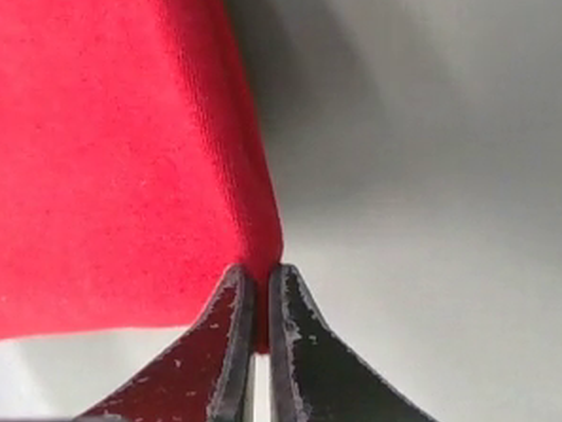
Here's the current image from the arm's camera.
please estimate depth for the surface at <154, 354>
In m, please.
0.272 meters
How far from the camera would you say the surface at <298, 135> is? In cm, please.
17.4 centimeters
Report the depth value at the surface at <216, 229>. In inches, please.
6.8 inches
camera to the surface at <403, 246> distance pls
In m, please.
0.168 meters
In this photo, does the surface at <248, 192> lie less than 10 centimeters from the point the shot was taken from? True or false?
False
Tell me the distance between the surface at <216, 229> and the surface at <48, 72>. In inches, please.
2.6 inches
